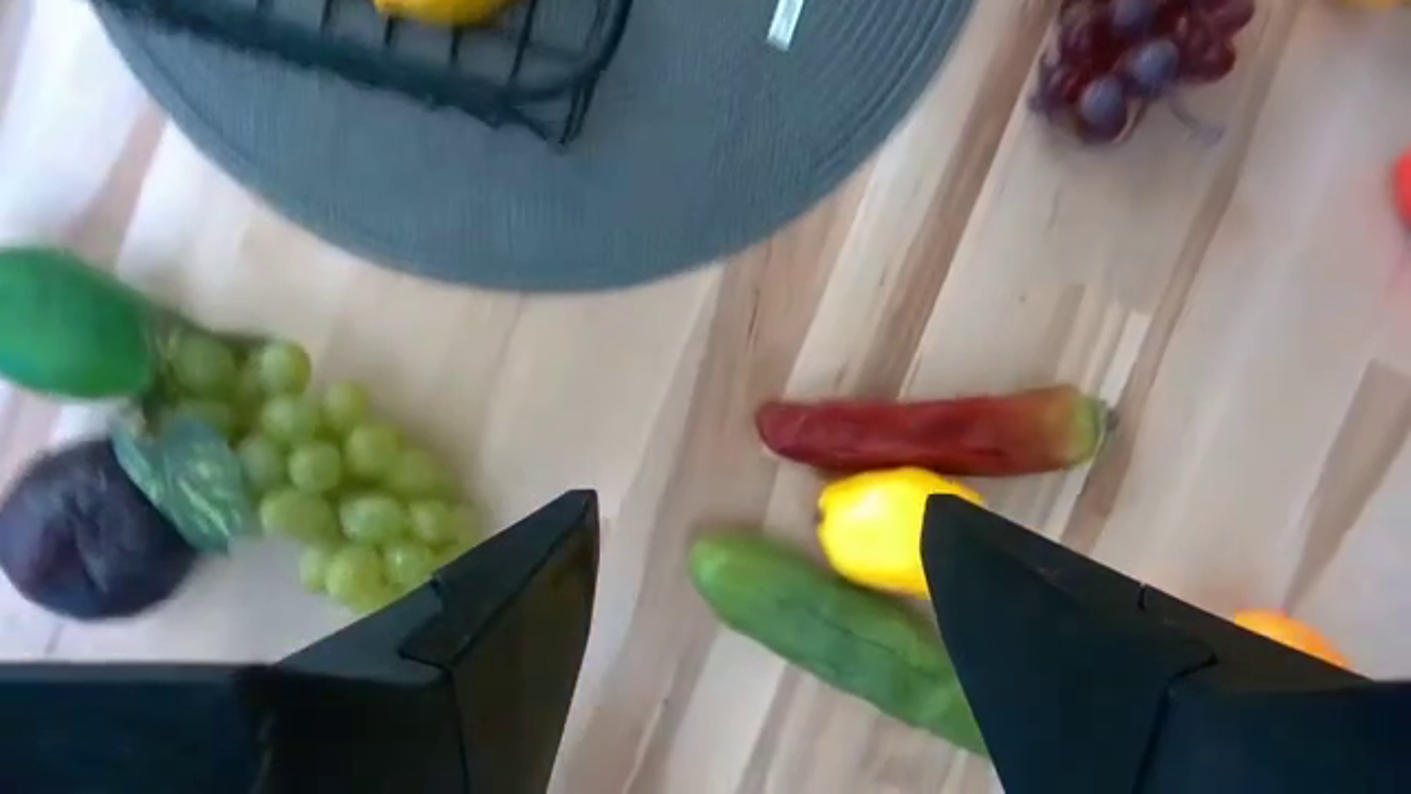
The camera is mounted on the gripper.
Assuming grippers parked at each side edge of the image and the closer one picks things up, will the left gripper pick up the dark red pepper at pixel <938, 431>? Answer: no
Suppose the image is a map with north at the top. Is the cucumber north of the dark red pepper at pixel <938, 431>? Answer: no
